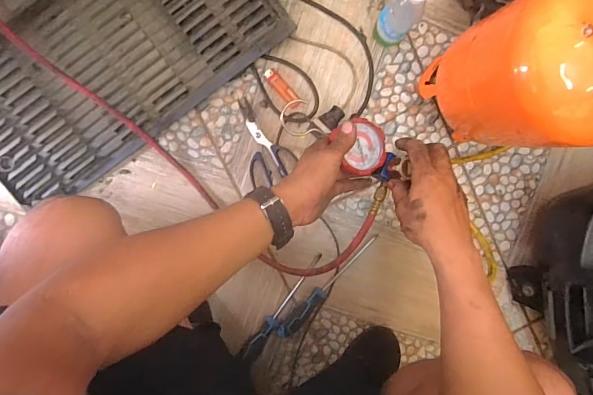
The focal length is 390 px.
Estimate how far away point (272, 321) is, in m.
0.689
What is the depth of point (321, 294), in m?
0.703
